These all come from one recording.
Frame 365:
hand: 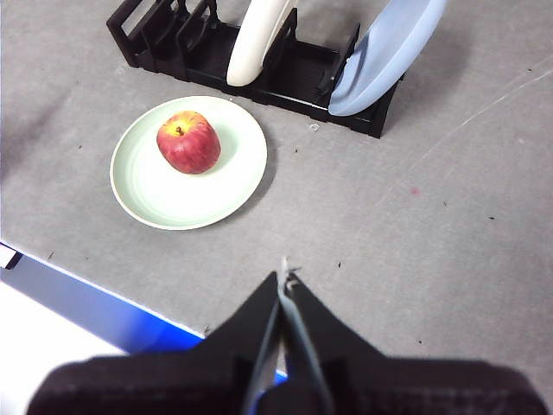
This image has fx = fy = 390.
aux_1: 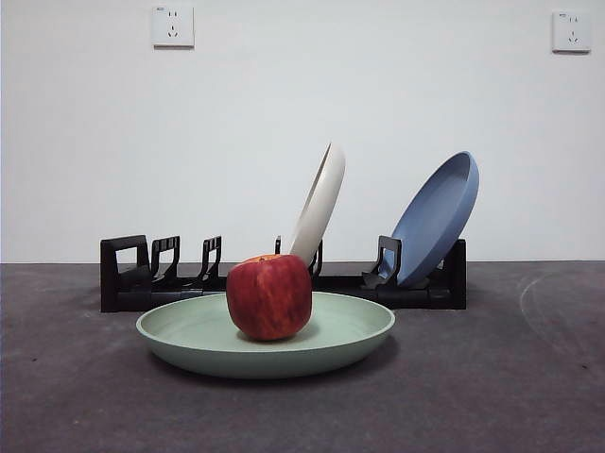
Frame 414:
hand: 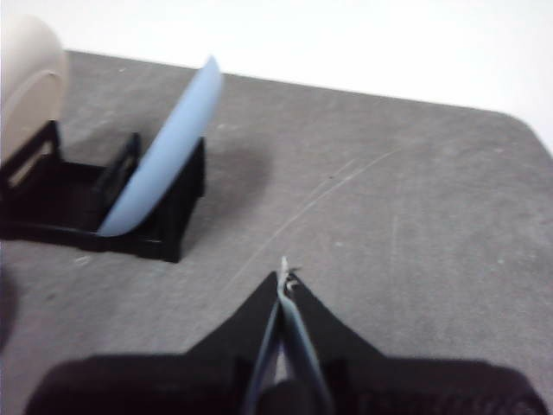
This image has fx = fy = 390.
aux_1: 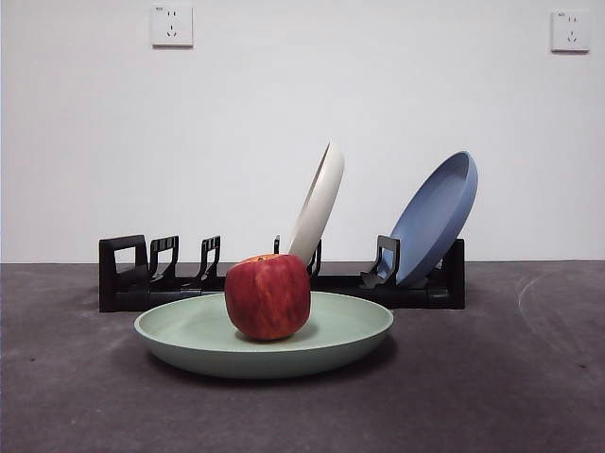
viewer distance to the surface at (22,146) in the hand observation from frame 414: 38.1 centimeters
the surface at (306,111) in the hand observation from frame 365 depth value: 53.5 centimeters
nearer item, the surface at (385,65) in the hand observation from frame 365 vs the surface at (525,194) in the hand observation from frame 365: the surface at (385,65) in the hand observation from frame 365
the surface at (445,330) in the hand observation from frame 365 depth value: 40.8 centimeters
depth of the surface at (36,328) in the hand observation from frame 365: 43.4 centimeters
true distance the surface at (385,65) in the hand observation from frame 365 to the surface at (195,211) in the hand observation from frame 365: 27.2 centimeters
